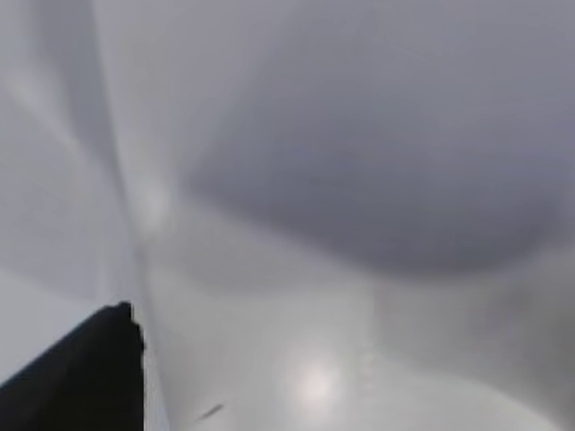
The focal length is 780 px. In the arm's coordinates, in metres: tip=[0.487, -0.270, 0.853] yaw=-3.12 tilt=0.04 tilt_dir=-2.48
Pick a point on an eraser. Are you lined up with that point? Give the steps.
Eraser: at (344, 138)
Going straight down, the gripper lands at: (361, 261)
Offset right in the picture ≈ -0.003 m
Offset up in the picture ≈ 0.025 m
Picture right, in the arm's axes = (cos(yaw), sin(yaw)) = (cos(-3.12), sin(-3.12)) = (-1.000, -0.022)
Picture up, in the arm's axes = (-sin(yaw), cos(yaw)) = (0.022, -1.000)
Move = offset right × picture right + offset up × picture up = -0.003 × (-1.000, -0.022) + 0.025 × (0.022, -1.000) = (0.004, -0.025) m
Goal = tip + move = (0.487, -0.270) + (0.004, -0.025) = (0.491, -0.295) m
Length of the move = √(0.004² + (-0.025)²) = 0.025 m
Lined up (within 0.02 m)? 0.025 ≥ 0.02, so no
